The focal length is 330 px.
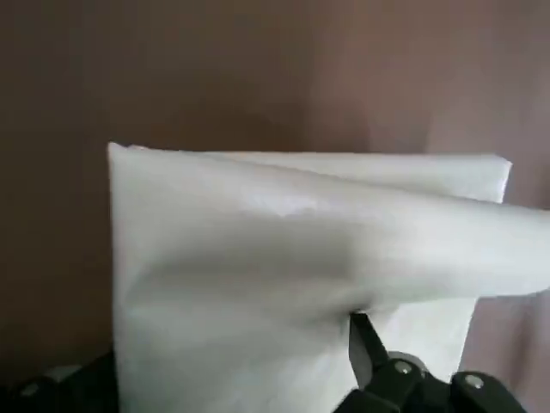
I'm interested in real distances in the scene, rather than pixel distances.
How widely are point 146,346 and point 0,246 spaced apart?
5.0 cm

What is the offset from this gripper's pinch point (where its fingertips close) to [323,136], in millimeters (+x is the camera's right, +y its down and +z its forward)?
(30, -86, 1)

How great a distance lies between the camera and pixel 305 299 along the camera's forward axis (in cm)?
12.2

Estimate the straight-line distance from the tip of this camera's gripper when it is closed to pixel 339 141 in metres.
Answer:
0.094

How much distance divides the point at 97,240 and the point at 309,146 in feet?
0.311

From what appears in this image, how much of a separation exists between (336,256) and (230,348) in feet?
0.162

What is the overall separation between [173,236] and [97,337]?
49 mm

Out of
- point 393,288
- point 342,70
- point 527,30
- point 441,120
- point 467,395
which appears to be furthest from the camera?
point 527,30

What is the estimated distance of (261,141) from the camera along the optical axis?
0.137 m

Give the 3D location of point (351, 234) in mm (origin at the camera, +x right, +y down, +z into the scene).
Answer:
(26, 8, 118)

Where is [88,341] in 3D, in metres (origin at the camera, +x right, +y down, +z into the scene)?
(-0.062, 0.043, 0.110)

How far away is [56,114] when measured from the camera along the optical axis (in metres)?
0.093

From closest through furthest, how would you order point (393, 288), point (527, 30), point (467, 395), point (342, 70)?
point (467, 395), point (393, 288), point (342, 70), point (527, 30)

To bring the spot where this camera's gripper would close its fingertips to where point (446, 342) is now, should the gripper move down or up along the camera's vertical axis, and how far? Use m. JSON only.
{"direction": "down", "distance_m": 0.020}

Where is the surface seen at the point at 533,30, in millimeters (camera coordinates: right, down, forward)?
(226, -159, 292)

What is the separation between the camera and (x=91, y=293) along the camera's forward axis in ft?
0.353

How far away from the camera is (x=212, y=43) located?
0.384ft

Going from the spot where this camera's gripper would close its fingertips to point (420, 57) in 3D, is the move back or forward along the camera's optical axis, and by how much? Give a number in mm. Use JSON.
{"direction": "forward", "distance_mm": 40}

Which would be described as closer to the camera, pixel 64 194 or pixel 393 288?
pixel 64 194

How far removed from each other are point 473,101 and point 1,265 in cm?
29.0

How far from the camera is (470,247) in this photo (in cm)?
13.7

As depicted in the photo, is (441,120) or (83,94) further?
(441,120)

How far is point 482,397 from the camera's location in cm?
8.4

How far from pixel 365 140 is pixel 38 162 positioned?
0.144 meters

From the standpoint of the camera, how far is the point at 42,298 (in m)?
0.099

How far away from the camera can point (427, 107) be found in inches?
8.24
